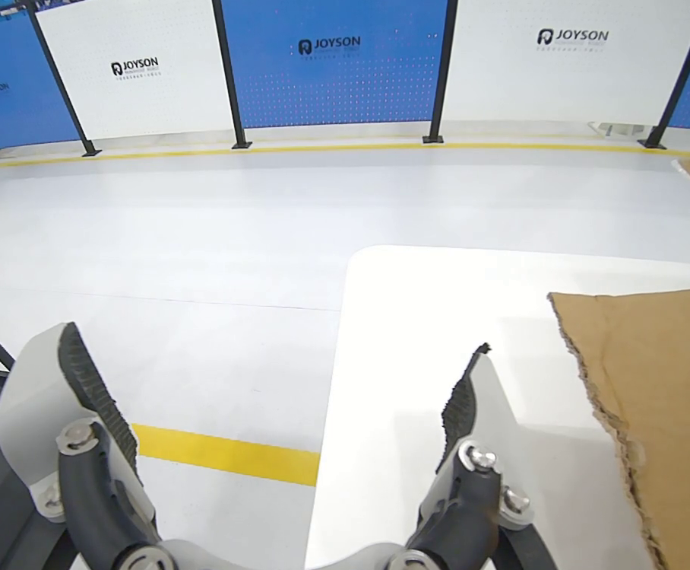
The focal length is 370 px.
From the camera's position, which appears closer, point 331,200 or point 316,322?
point 316,322

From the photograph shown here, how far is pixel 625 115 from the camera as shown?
2627mm

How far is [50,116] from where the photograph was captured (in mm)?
2780

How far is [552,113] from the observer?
2.66 meters

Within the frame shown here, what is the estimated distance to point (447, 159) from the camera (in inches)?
97.91

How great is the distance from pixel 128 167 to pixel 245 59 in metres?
1.13

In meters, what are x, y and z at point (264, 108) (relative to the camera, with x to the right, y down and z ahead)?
(-0.579, -1.272, 2.726)

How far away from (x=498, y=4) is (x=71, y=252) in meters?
2.76

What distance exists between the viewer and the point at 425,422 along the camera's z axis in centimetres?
31.4

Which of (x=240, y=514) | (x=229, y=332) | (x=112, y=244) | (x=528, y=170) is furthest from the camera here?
(x=528, y=170)

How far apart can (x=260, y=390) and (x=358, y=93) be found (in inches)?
88.11

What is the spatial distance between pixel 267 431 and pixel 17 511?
640 millimetres

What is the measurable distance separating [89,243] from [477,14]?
2.57m

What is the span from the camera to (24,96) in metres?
2.69

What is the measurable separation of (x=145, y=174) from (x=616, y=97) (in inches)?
121.63

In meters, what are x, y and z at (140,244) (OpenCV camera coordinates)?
(-1.060, -0.224, 1.795)

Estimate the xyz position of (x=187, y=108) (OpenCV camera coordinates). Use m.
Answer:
(-1.181, -1.340, 2.736)

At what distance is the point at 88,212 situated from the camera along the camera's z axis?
2.08m

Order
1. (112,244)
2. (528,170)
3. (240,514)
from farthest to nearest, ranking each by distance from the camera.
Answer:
(528,170) > (112,244) > (240,514)

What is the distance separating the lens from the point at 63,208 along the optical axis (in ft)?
6.99

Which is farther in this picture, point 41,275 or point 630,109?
point 630,109

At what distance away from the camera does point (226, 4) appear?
2376mm

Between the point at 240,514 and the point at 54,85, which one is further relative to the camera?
the point at 54,85
